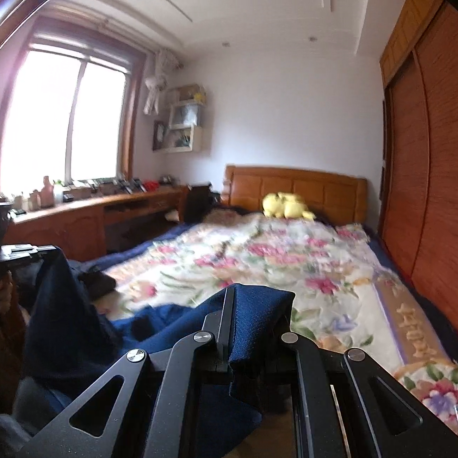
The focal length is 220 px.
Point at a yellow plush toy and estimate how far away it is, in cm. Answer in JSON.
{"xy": [278, 205], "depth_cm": 193.3}
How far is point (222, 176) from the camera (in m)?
2.210
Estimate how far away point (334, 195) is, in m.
1.930
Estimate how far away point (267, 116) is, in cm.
198.8
